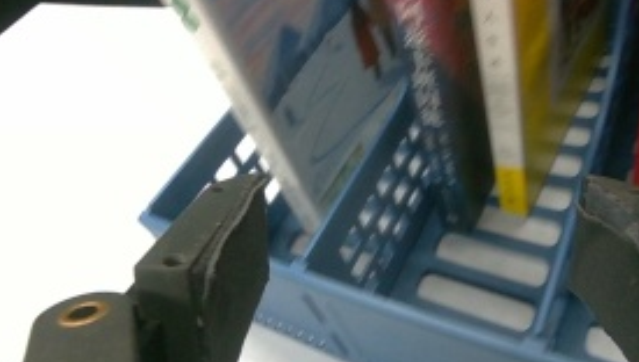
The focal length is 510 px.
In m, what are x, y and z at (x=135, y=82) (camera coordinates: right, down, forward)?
(-0.164, -0.090, 0.474)

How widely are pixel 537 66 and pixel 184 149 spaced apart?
26.7 cm

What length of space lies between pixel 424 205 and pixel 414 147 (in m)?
0.043

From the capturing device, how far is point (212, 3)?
0.622 feet

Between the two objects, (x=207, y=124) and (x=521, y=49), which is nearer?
(x=521, y=49)

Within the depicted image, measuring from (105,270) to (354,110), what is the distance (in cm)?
19.0

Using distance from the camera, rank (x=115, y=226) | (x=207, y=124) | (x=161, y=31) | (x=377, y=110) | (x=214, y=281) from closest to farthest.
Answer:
1. (x=214, y=281)
2. (x=377, y=110)
3. (x=115, y=226)
4. (x=207, y=124)
5. (x=161, y=31)

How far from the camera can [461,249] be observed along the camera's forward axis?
10.34 inches

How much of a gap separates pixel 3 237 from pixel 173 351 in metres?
0.380

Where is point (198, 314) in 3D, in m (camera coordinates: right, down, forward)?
(-0.016, 0.018, 0.070)

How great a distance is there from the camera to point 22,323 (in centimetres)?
33.1

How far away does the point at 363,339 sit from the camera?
199 mm

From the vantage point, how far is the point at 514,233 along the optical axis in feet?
0.847

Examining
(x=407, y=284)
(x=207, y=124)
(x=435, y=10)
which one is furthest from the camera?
(x=207, y=124)

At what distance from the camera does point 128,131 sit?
1.408 feet

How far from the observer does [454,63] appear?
0.191 meters

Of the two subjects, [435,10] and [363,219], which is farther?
[363,219]

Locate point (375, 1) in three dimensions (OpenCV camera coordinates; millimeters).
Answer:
(31, -99, 275)

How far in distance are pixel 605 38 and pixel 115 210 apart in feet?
1.168

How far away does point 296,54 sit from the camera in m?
0.234

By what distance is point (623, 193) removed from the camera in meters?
0.081

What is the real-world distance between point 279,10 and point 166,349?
0.583 ft

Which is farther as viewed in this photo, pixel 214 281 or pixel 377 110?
pixel 377 110
